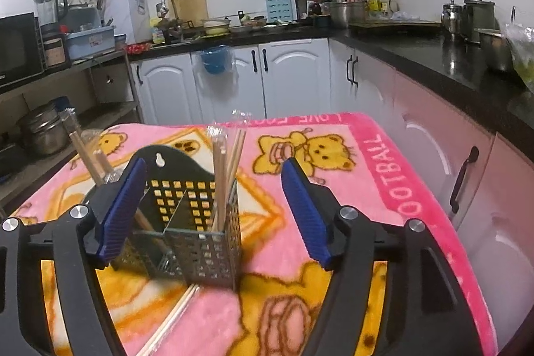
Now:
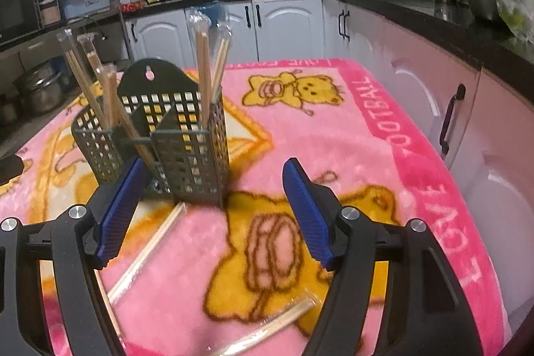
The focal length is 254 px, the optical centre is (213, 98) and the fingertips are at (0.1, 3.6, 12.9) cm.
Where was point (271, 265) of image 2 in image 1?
[282, 346]
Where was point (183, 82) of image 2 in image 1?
[195, 171]
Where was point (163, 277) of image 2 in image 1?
out of view
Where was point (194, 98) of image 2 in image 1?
[207, 188]
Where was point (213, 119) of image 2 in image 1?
[229, 219]
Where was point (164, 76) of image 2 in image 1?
[175, 163]
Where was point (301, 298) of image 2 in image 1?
out of view
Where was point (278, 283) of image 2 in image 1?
out of view
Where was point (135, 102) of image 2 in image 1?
[145, 185]
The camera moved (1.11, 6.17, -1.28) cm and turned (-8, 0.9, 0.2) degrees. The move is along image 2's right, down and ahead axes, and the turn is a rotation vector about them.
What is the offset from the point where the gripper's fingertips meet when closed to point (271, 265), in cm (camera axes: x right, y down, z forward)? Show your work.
In image 1: (282, 346)
Lens distortion: too large to triangulate
Depth by eye: about 19.4 cm
Right of the camera: about 5.4 cm
Down from the camera: about 15.5 cm
Offset = (right, down, depth) - fingertips = (5.4, 15.5, 19.4) - (0.1, 3.6, 12.9) = (5.3, 11.9, 6.5) cm
Between the fingers? no
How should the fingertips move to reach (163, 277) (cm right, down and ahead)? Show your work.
In image 1: out of view, so can't triangulate
Depth by eye: about 19.6 cm
Right of the camera: about -4.8 cm
Down from the camera: about 17.2 cm
Offset = (right, down, depth) - fingertips = (-4.8, 17.2, 19.6) - (0.1, 3.6, 12.9) = (-4.9, 13.6, 6.7) cm
Between the fingers? no
